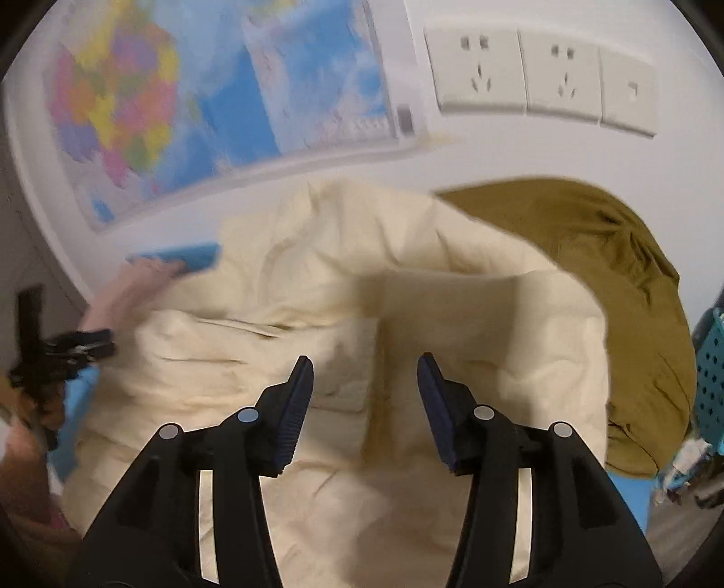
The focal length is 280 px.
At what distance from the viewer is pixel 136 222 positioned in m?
0.444

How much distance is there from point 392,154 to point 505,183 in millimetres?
120

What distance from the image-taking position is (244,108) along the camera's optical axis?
24.5cm

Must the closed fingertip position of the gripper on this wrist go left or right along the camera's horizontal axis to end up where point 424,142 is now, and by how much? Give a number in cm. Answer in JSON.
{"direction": "right", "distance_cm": 6.4}

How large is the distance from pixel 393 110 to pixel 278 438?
0.274 m

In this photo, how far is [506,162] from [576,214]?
8.5 cm

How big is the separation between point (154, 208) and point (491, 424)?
0.578 m

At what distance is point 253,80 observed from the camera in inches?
8.57

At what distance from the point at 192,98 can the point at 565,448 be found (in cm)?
43.2

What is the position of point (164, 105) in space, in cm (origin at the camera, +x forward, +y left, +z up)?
(24.3, 27.0, 25.7)

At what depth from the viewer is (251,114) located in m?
0.251

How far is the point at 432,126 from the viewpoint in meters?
0.227

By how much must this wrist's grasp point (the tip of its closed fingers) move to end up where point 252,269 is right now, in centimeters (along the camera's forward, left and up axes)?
(16.9, 12.3, 6.2)

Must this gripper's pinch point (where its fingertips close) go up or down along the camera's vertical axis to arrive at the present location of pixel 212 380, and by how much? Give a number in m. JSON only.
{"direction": "down", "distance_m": 0.036}

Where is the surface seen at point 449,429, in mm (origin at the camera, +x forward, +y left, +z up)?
(70, -26, -39)

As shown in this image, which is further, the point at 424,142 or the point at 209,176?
the point at 209,176

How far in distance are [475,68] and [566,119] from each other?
0.090 meters

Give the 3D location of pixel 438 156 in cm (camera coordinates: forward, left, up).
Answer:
(25.2, -8.0, 13.9)

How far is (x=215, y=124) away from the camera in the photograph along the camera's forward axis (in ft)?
0.865

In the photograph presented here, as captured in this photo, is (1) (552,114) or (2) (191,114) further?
(2) (191,114)

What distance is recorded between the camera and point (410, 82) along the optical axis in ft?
0.647

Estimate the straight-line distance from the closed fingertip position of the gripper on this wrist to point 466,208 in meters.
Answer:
0.192

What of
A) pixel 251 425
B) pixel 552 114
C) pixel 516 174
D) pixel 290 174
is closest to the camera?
pixel 251 425

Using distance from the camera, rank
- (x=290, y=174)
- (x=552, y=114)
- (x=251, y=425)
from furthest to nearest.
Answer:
(x=290, y=174) → (x=552, y=114) → (x=251, y=425)

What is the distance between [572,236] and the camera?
191mm

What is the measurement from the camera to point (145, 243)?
19.42 inches

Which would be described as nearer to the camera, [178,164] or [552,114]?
[552,114]
